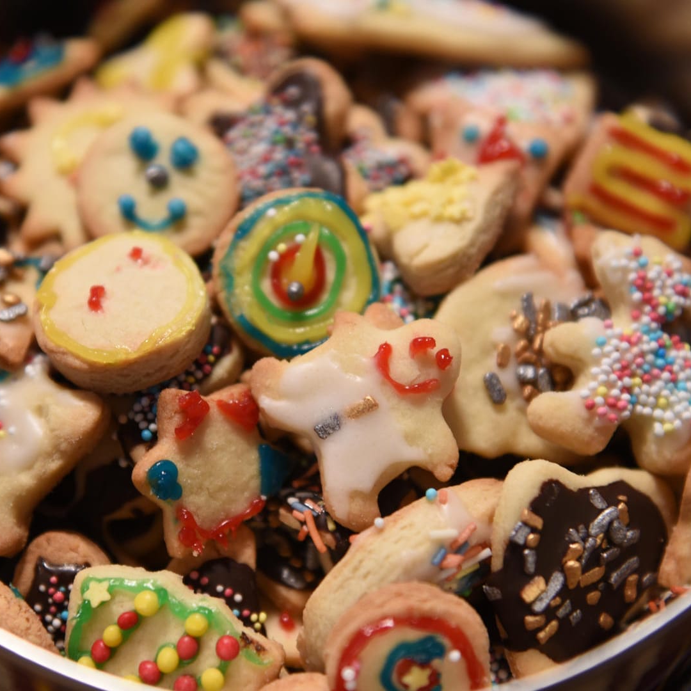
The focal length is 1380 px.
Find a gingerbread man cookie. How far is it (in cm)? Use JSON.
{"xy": [630, 361], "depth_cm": 29.5}
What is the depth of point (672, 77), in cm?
36.6
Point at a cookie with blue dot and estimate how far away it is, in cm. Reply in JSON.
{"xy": [206, 466], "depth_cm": 28.9}
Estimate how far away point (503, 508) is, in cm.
27.7
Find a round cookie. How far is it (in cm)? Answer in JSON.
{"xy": [123, 313], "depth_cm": 29.0}
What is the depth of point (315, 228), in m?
0.305
